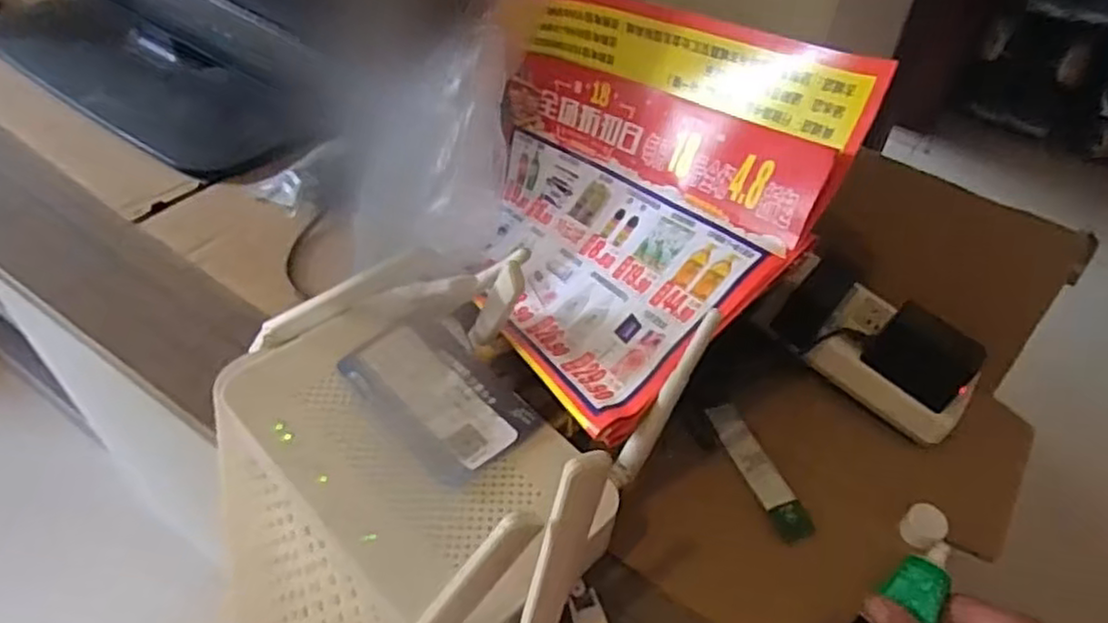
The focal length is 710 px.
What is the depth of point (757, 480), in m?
0.432
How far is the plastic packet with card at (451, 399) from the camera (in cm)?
37.9
